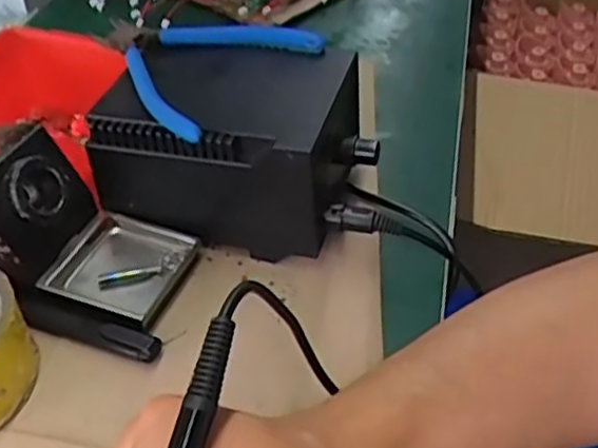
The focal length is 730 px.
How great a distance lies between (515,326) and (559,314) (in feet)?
0.082

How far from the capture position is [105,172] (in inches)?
17.11

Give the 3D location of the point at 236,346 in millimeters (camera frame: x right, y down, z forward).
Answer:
(-33, 64, 384)

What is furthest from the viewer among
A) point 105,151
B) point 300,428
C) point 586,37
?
point 586,37

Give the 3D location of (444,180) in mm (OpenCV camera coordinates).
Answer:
(138, -41, 691)

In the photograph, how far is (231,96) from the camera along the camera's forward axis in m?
0.440

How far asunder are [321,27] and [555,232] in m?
0.504

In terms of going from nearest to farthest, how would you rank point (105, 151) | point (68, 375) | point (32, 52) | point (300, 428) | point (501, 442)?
1. point (300, 428)
2. point (501, 442)
3. point (68, 375)
4. point (105, 151)
5. point (32, 52)

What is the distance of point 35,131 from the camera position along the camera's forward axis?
416 millimetres

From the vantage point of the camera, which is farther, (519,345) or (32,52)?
(32,52)

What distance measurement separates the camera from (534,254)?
0.681 meters

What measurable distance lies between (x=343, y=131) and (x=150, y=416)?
9.08 inches

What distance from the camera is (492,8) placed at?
41.66 inches

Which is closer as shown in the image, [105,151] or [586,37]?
[105,151]

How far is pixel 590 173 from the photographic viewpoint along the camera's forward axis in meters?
0.913

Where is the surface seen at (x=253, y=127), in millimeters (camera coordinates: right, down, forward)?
(-26, -56, 424)

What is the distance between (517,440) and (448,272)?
136mm

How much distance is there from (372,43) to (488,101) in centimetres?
21.0

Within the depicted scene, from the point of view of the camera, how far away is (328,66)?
0.435 m

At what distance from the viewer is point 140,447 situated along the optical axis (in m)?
0.258

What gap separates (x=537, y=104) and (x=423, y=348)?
0.551 m

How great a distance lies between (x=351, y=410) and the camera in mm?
304

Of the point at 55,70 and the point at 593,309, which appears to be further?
the point at 55,70
